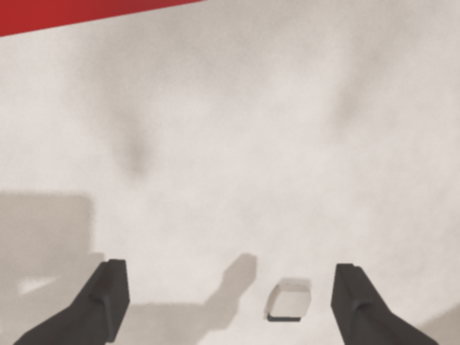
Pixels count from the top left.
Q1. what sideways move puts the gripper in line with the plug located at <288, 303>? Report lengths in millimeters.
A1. Just about 37 mm right.

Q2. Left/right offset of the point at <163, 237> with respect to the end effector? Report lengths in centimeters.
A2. 3.8 cm left, more or less.

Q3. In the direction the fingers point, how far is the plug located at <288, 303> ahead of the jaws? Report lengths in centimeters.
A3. The plug located at <288, 303>: 6.4 cm.

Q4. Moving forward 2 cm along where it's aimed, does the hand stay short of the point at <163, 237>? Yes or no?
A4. yes

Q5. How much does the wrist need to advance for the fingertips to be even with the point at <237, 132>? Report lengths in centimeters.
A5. The point at <237, 132>: 6.1 cm.

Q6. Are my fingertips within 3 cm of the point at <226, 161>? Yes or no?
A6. no

